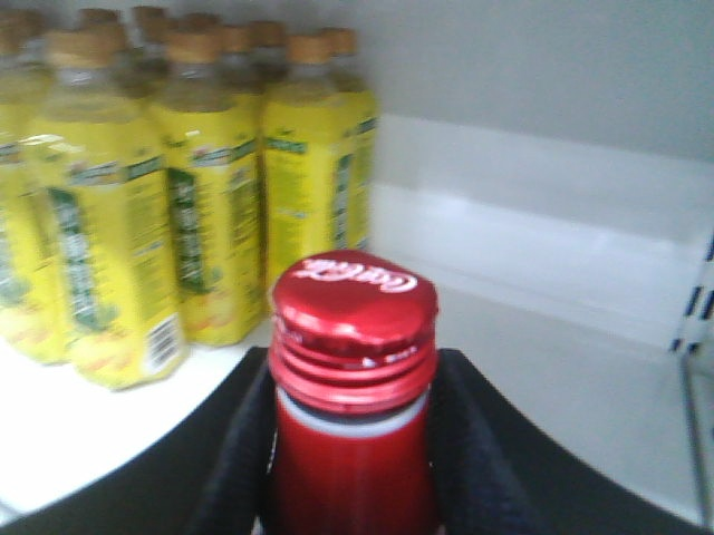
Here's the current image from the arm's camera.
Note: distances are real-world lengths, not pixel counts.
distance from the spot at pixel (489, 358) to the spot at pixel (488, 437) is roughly 34.7 cm
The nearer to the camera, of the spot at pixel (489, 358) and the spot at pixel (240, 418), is the spot at pixel (240, 418).
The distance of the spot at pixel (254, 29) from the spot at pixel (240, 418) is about 40.6 cm.
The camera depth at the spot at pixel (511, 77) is 41.5 cm.
